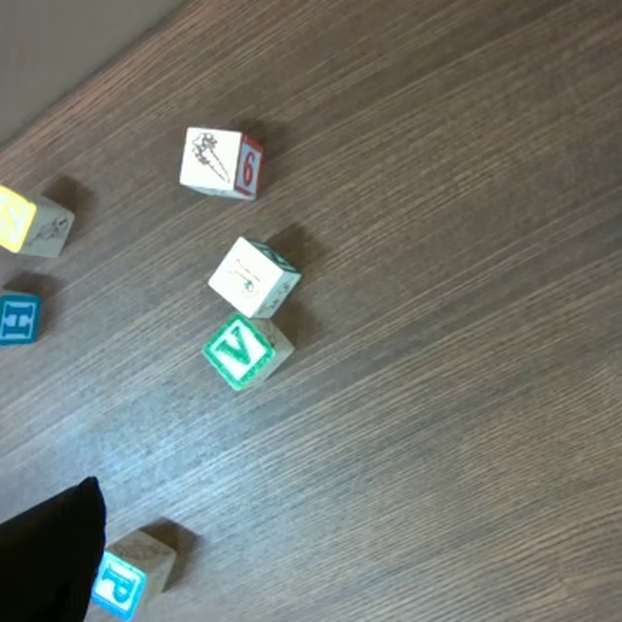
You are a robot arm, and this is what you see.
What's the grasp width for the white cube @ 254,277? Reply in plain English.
I'd say 3.7cm.
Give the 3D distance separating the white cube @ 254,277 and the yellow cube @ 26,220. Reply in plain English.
Roughly 13.8cm in a straight line.
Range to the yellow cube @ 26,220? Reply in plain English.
Close to 30.5cm.
